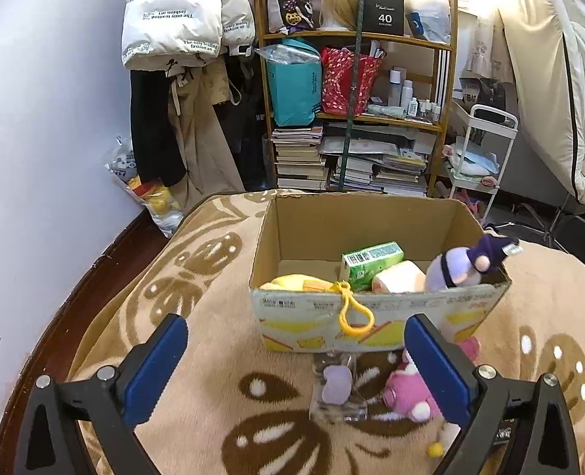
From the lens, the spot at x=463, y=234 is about 27.9 centimeters away.
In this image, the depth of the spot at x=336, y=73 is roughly 78.0 centimeters.
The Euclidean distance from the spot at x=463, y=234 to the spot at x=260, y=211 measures 34.9 centimeters.
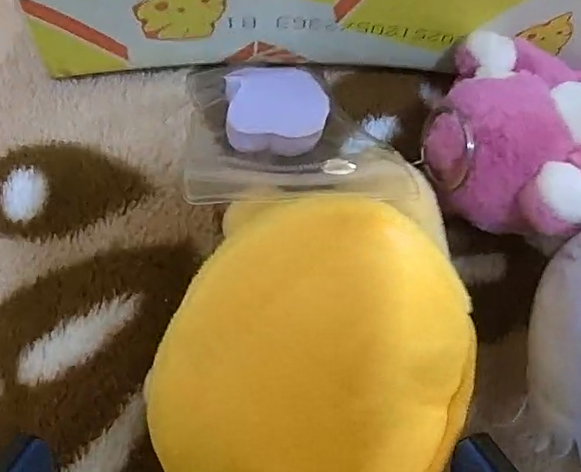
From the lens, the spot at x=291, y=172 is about 12.6 centimeters away.
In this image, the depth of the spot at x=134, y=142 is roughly 14.5 centimeters.
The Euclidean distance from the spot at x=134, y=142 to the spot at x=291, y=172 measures 5.5 centimeters.
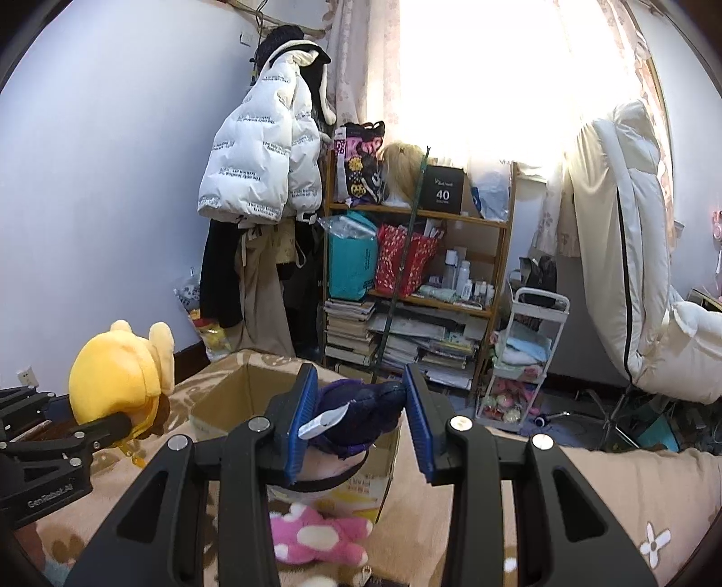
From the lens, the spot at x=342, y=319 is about 114.4 centimeters away.
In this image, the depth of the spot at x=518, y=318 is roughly 97.0 centimeters.
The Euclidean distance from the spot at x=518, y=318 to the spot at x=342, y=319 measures 71.7 centimeters.
